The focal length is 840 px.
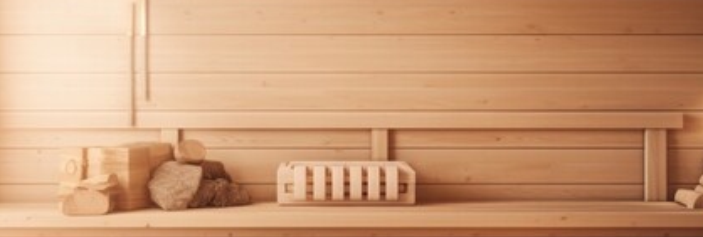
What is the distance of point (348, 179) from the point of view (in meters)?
4.20

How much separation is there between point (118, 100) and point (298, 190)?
1.14 m

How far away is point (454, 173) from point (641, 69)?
1.15m

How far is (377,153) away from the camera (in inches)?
179

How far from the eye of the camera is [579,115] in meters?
4.56

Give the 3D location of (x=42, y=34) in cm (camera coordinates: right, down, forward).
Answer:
(-167, -46, 446)

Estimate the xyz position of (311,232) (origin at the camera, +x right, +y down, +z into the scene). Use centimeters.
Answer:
(-19, 56, 409)

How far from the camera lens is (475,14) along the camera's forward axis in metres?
4.58

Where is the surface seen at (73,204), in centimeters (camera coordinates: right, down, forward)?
(-135, 42, 401)

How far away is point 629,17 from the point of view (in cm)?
462

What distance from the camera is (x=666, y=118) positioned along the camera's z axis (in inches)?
181

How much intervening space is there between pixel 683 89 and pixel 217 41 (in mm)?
2533

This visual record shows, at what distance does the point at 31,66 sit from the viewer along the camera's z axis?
14.6ft

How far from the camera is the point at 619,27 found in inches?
182

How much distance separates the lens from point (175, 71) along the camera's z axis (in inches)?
177

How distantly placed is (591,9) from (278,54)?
5.60 feet

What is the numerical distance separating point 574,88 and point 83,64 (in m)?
2.66

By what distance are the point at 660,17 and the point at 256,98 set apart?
7.30ft
